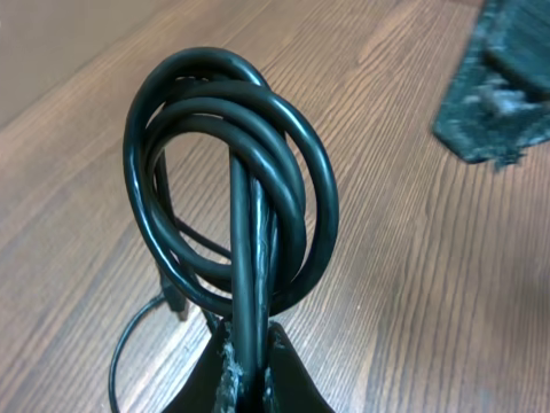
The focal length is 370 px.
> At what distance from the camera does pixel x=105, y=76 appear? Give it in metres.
0.554 metres
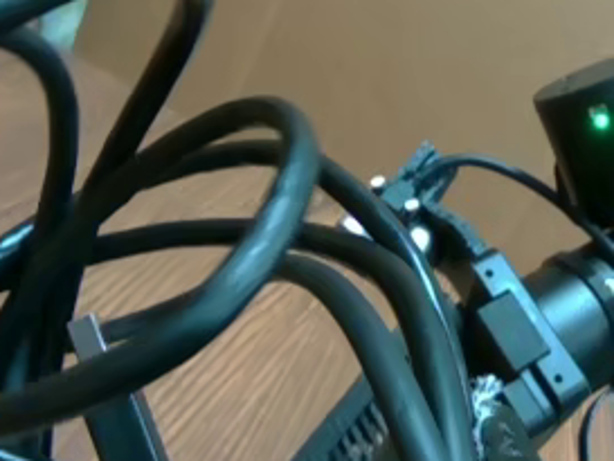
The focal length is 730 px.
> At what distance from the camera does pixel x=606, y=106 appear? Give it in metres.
0.274 metres
